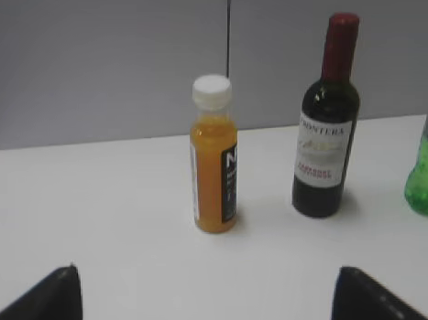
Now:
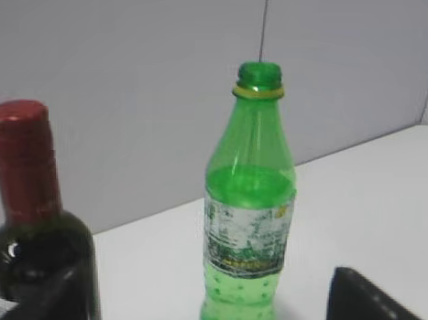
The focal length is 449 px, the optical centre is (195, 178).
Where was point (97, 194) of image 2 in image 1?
hidden
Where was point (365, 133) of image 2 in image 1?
out of view
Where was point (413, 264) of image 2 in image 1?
out of view
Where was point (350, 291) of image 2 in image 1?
on the gripper
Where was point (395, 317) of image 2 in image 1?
on the gripper
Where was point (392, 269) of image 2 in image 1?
out of view
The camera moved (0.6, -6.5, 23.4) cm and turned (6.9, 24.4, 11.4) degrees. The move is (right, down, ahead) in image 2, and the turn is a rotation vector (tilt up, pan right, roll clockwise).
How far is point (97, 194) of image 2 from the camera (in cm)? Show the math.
Match in image 1: hidden, so can't triangulate
Depth by eye ≈ 47.0 cm
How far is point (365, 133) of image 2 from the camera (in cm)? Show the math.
Match in image 1: out of view, so can't triangulate
Depth by eye ≈ 74.0 cm
